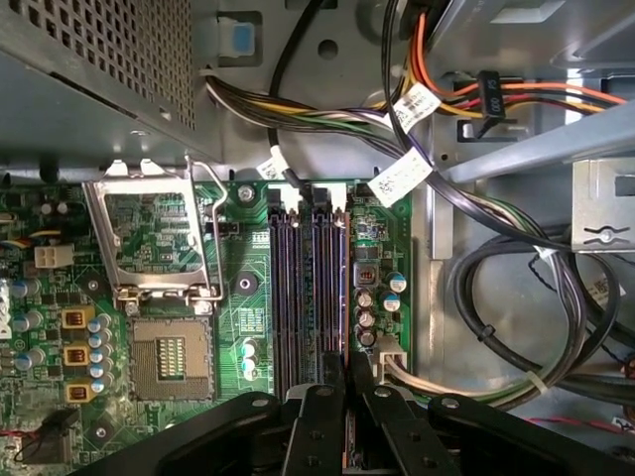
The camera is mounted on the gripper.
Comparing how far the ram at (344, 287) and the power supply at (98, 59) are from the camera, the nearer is the power supply.
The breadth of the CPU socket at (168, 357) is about 4.1 cm.
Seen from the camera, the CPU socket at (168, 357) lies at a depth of 19.2 cm.
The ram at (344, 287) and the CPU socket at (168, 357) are 9.4 cm apart.
